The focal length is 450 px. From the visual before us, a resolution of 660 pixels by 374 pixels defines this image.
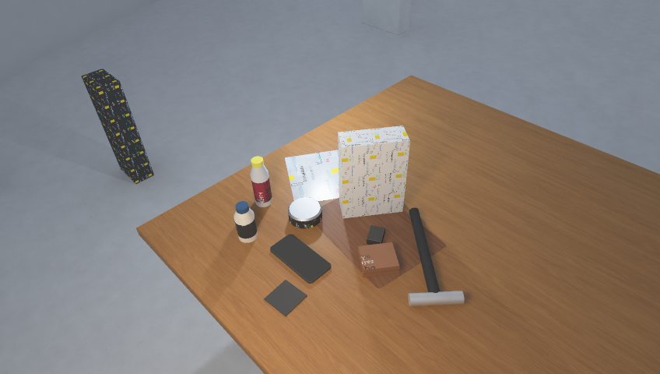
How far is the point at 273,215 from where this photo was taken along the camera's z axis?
1157mm

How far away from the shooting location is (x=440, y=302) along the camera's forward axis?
0.925 m

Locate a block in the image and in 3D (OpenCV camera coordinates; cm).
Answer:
[375,235], at (10.8, 11.5, 106.8)

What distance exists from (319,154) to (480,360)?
0.724 metres

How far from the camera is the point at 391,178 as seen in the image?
3.522ft

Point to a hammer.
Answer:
[429,272]

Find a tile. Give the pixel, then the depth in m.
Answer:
[286,298], 0.962 m

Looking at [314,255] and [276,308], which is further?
[314,255]

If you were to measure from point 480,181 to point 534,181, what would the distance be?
145 mm

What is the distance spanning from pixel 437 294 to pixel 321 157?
564 millimetres

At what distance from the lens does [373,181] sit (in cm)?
107.0

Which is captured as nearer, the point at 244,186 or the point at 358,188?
the point at 358,188

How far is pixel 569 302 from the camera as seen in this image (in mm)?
936

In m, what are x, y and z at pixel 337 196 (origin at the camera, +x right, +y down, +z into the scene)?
(0.020, 0.026, 1.203)

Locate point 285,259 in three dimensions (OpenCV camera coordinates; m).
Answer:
(-0.103, 0.167, 1.034)

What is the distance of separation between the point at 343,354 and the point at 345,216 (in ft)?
1.199

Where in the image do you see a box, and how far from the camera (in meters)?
(372, 171), 1.050 meters

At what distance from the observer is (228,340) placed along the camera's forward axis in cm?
161.6

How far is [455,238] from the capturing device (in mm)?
1078

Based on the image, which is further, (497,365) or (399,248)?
(399,248)

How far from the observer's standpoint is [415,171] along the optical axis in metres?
1.275
